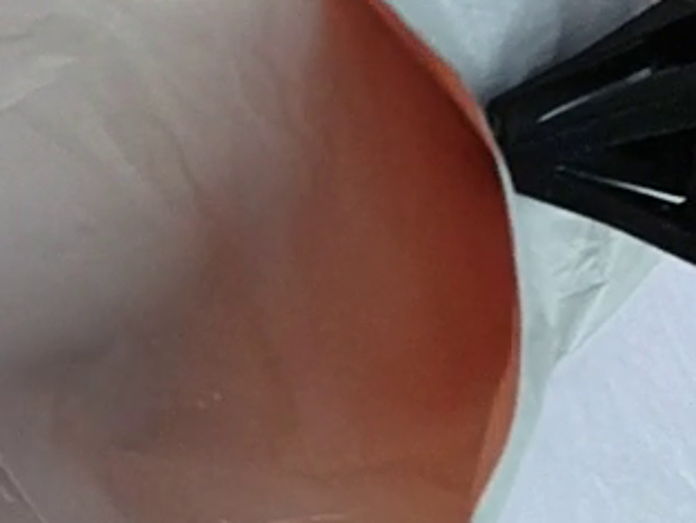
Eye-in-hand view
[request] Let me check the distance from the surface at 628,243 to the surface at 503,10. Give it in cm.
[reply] 11.0
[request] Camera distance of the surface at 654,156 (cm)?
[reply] 20.5
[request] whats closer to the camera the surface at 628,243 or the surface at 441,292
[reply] surface at 441,292
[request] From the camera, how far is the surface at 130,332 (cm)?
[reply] 12.6
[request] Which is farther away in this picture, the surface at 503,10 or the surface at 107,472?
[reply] surface at 503,10
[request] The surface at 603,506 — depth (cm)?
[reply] 24.4
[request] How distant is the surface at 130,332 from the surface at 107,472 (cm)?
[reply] 2.5
